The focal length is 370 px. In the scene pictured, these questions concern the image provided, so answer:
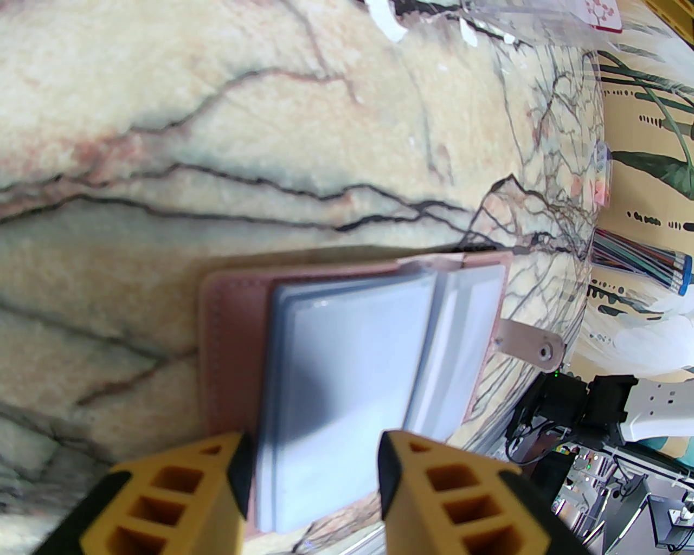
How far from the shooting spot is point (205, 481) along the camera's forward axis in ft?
0.21

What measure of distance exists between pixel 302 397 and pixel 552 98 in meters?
0.26

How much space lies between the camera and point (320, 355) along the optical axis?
9.0 cm

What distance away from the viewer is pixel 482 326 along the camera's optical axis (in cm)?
15.2

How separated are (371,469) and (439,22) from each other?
173 millimetres

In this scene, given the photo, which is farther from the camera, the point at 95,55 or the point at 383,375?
the point at 383,375

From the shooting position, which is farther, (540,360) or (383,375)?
(540,360)

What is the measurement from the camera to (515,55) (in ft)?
0.49

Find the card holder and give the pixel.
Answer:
[232, 348]

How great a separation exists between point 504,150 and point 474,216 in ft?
0.14

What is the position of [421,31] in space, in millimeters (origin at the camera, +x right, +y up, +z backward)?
(36, 80, -99)

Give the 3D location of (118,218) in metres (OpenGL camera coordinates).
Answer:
(-0.038, 0.009, -0.062)

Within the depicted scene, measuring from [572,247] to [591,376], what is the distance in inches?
18.70

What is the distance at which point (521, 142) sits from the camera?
0.17 meters

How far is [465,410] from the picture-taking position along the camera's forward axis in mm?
175

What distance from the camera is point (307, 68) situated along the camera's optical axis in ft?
0.26

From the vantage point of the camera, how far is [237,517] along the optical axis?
0.07 m

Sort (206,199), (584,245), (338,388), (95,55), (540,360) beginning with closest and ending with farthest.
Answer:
(95,55)
(206,199)
(338,388)
(540,360)
(584,245)
